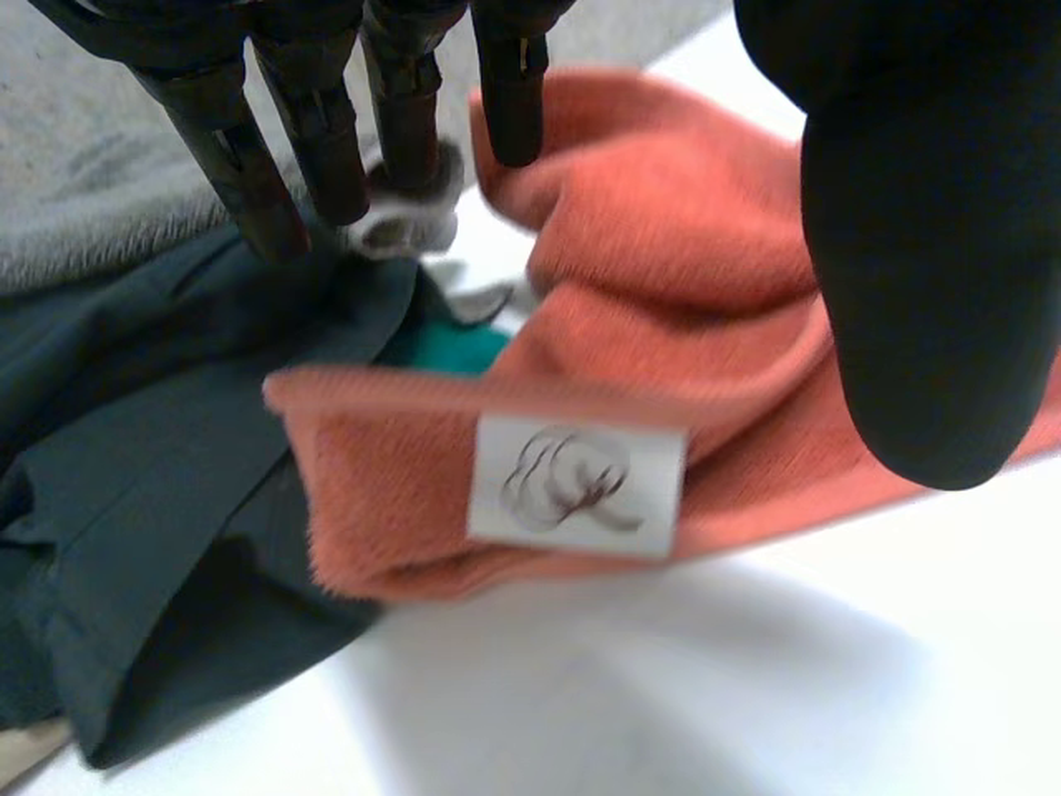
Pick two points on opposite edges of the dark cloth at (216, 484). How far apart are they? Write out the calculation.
Actual span ≈ 15.6 cm
Endpoints: (216, 231), (216, 708)
Span in pixels = 708 - 231 = 477 px
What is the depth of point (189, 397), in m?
0.230
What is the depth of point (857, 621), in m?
0.136
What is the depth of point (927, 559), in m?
0.140
